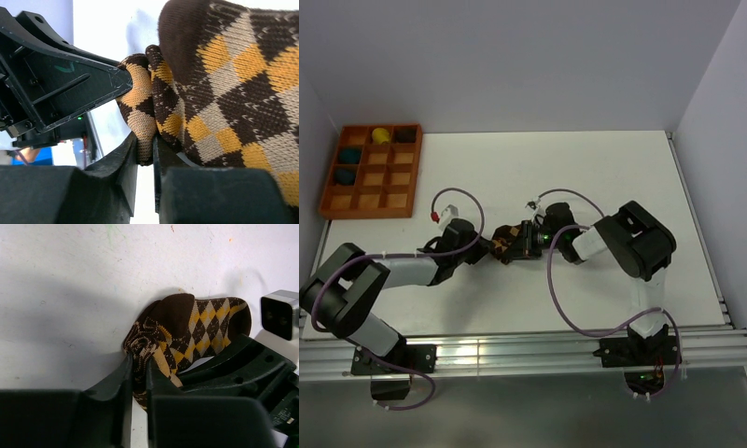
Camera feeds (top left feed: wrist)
Input: Say whether the arm needs to shift left or right to align with the socks at [224, 93].
Output: right
Input: please estimate depth for the socks at [224, 93]
(Unit: metres)
Output: 0.082 metres
